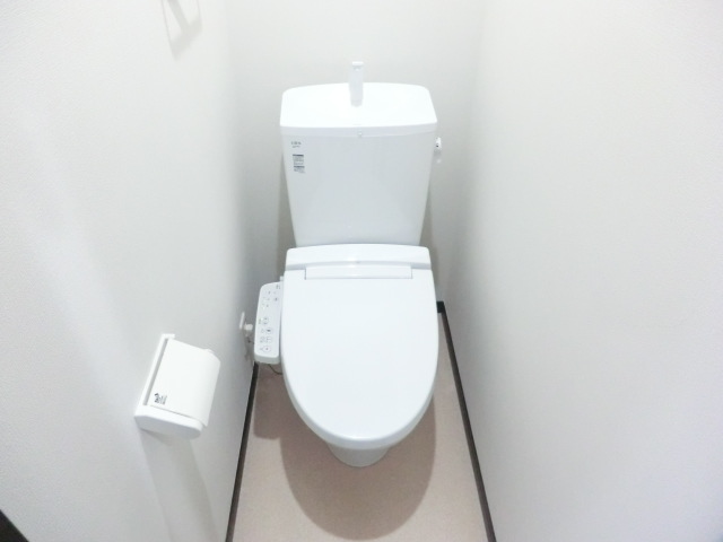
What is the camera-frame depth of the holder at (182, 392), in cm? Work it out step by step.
Opposite edges: (196, 346), (164, 435)
True span across the view ≈ 15.8 cm
Apparent span = √((196 - 164)² + (435 - 346)²) = 95 px
Focal length ≈ 500 px
Distance from the camera = focal length × true span / apparent span = 500 × 15.8 / 95 = 83.2 cm
